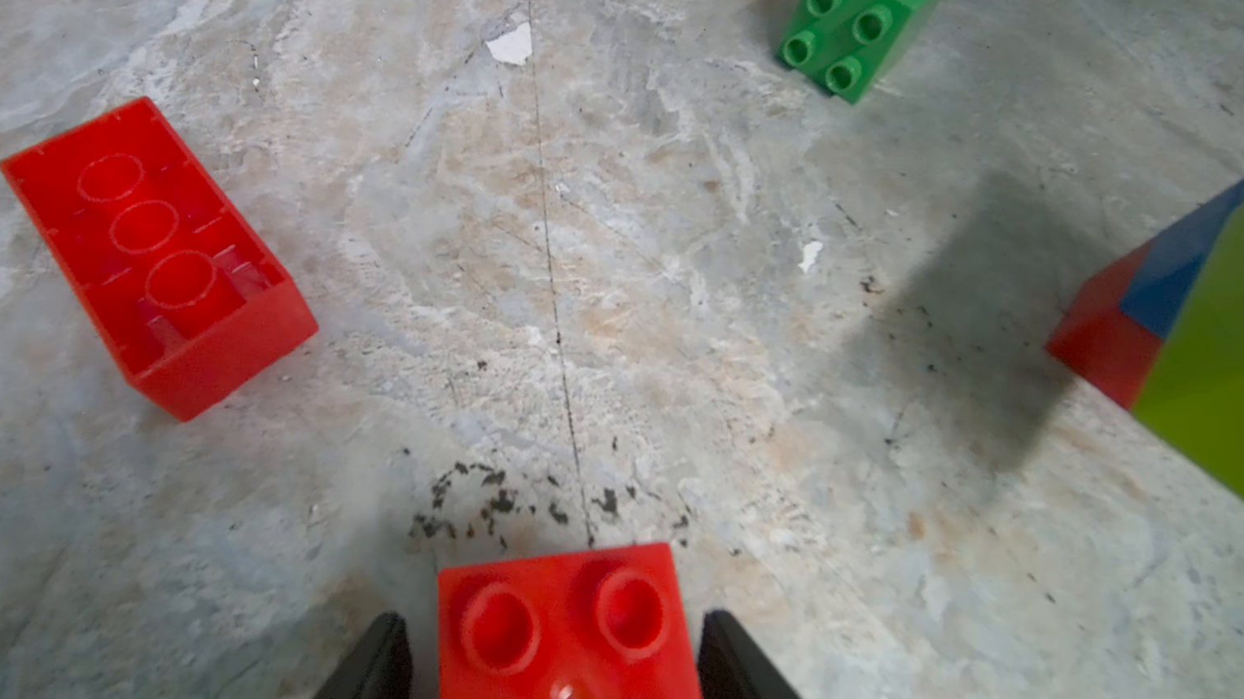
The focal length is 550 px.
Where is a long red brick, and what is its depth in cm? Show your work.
Pixel: (155, 257)
Edges: (83, 124), (242, 383)
Size in the image = sqrt((242 - 83)^2 + (383 - 124)^2) = 304 px
Real size ≈ 6.6 cm
Distance from the camera = focal length * real size / size in the image = 550 * 6.6 / 304 = 11.9 cm
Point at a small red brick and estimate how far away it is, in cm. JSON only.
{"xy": [569, 670], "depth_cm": 6.7}
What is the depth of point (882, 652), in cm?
10.3
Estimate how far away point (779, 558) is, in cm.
10.9
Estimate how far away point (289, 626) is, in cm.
9.7
